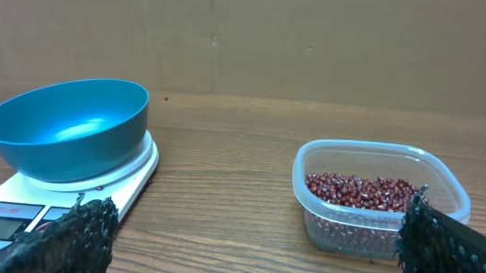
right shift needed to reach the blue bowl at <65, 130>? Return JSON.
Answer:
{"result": false}
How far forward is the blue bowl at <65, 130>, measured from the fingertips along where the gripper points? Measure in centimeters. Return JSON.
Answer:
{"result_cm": 27.3}
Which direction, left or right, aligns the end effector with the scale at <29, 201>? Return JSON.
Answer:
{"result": "left"}
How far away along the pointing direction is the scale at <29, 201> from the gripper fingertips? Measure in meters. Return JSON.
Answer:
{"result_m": 0.169}
